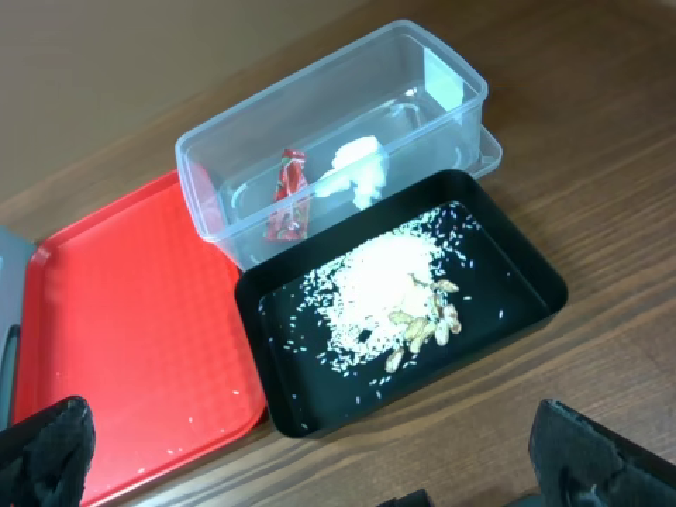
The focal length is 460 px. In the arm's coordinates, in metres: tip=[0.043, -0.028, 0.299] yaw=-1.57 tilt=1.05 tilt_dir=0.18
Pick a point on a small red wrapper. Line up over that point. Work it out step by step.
Small red wrapper: at (289, 220)
Spot straight below the gripper: below the image
Error right in the image ≈ -0.100 m
Error up in the image ≈ 0.258 m
Image right, in the arm's axes = (cos(yaw), sin(yaw)) = (cos(-1.57), sin(-1.57)) = (0.001, -1.000)
Image up, in the arm's axes = (-sin(yaw), cos(yaw)) = (1.000, 0.001)
Move = error right × image right + error up × image up = -0.100 × (0.001, -1.000) + 0.258 × (1.000, 0.001) = (0.258, 0.100) m
Target = tip + move = (0.043, -0.028) + (0.258, 0.100) = (0.301, 0.072) m
Length of the move = √(0.258² + 0.100²) = 0.277 m
Lined up already (within 0.02 m)? 0.277 ≥ 0.02, so no
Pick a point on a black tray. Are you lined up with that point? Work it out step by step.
Black tray: at (510, 296)
Spot straight below the gripper: below the image
Error right in the image ≈ 0.091 m
Error up in the image ≈ 0.176 m
Image right, in the arm's axes = (cos(yaw), sin(yaw)) = (cos(-1.57), sin(-1.57)) = (0.001, -1.000)
Image up, in the arm's axes = (-sin(yaw), cos(yaw)) = (1.000, 0.001)
Move = error right × image right + error up × image up = 0.091 × (0.001, -1.000) + 0.176 × (1.000, 0.001) = (0.176, -0.091) m
Target = tip + move = (0.043, -0.028) + (0.176, -0.091) = (0.219, -0.119) m
Length of the move = √(0.176² + (-0.091)²) = 0.198 m
Lined up (within 0.02 m)? 0.198 ≥ 0.02, so no
